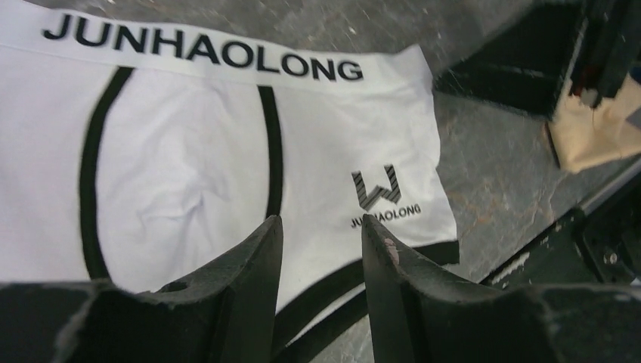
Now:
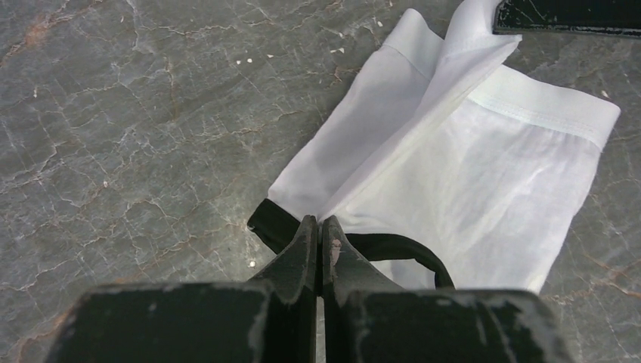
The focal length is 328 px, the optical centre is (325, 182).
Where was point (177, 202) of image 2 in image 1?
out of view
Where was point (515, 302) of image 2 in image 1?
on the gripper
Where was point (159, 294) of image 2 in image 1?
on the gripper
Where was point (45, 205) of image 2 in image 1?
out of view
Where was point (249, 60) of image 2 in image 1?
out of view
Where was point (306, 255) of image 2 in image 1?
on the gripper
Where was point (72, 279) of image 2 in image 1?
out of view
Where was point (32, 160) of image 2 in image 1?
out of view
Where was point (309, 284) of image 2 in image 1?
on the gripper
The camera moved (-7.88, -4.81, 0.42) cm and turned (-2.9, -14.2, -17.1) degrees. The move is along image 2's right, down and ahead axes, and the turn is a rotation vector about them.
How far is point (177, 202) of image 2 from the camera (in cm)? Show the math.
Match in image 1: out of view, so can't triangulate
Depth ≈ 20.9 cm
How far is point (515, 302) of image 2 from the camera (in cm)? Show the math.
Match in image 1: it moves with the camera, so can't triangulate
Depth ≈ 3.2 cm
